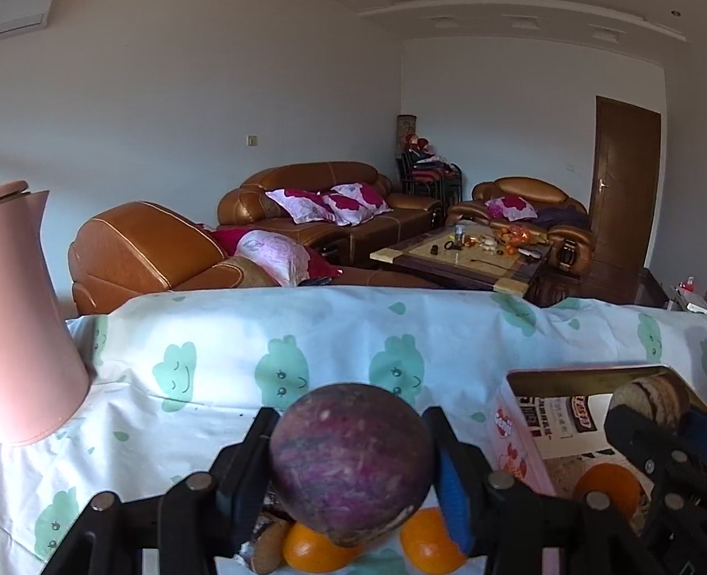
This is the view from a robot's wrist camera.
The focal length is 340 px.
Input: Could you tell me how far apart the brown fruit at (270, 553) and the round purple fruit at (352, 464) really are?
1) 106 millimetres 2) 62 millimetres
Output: 1) 106 millimetres
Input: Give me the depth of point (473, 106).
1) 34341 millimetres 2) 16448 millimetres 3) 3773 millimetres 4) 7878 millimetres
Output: 3) 3773 millimetres
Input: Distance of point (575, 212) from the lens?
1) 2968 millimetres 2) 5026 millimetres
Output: 1) 2968 millimetres
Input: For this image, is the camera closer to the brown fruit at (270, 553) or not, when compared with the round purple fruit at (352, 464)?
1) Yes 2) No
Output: 2) No
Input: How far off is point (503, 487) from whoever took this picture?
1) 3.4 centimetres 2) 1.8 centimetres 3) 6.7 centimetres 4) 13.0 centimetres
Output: 3) 6.7 centimetres
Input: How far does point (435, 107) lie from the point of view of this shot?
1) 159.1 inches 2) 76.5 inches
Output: 1) 159.1 inches
